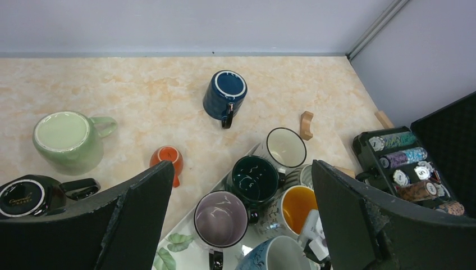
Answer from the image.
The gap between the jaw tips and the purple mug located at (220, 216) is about 335 millimetres.
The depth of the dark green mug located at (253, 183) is 494 millimetres.
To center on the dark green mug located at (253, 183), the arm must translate right.
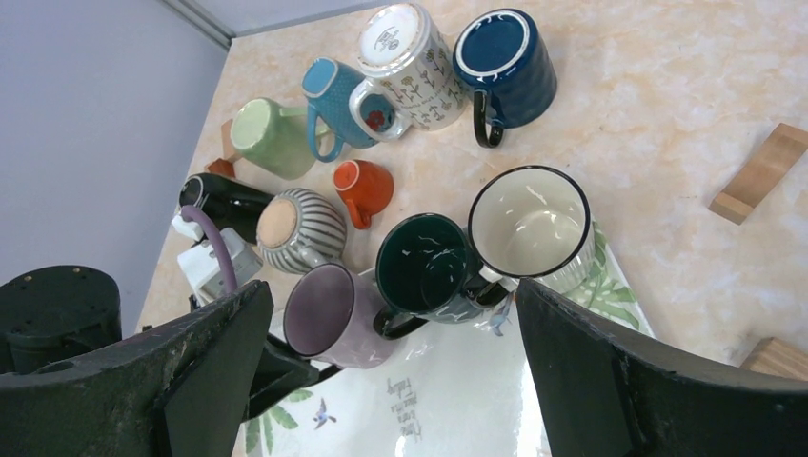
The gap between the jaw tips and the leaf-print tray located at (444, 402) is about 286 millimetres.
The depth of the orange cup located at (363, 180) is 463 millimetres.
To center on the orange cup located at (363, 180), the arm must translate left.
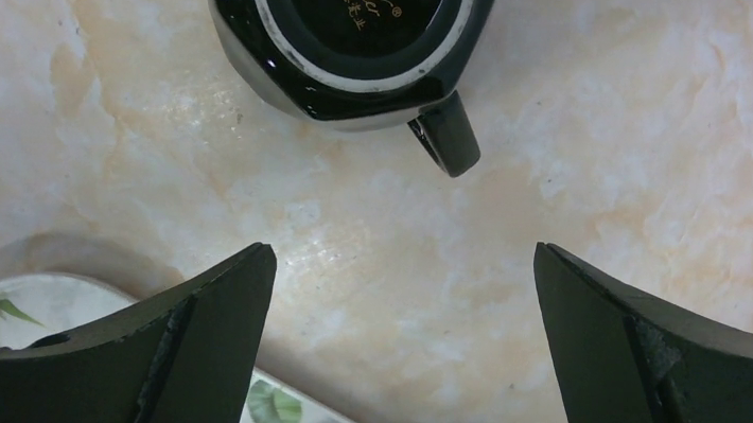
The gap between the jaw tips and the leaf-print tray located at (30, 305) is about 188 millimetres.
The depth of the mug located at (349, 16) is 99 millimetres.
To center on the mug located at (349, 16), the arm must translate left.
